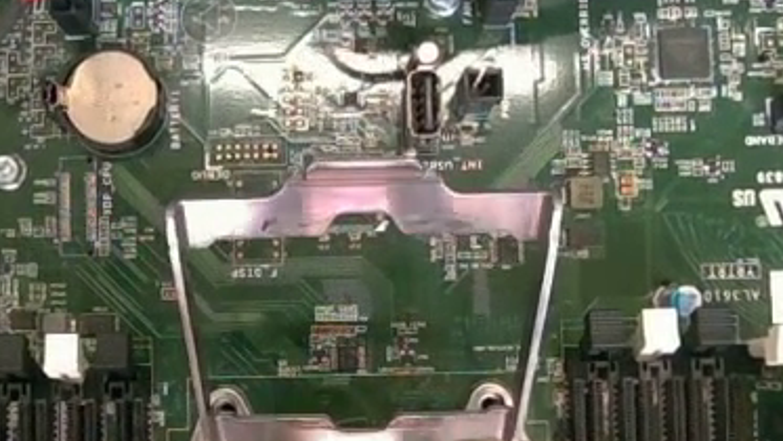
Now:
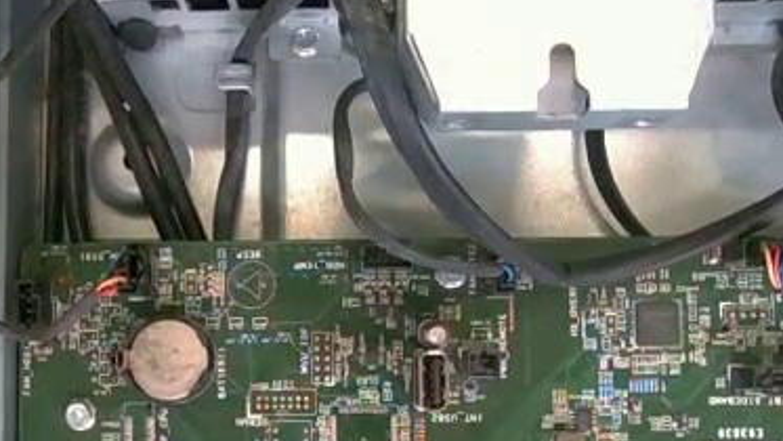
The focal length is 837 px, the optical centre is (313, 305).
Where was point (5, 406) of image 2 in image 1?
out of view
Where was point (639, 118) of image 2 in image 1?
out of view
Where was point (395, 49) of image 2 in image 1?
out of view
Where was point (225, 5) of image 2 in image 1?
out of view
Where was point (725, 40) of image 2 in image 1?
out of view
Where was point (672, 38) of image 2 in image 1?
out of view
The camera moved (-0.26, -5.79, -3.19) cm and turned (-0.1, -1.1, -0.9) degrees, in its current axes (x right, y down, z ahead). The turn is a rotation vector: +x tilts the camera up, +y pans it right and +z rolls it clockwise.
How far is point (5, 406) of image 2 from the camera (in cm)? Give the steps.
Same point in image 1: out of view, so can't triangulate
Estimated depth ~ 20.9 cm
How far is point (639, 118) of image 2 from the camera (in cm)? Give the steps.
Same point in image 1: out of view, so can't triangulate
Estimated depth ~ 13.6 cm
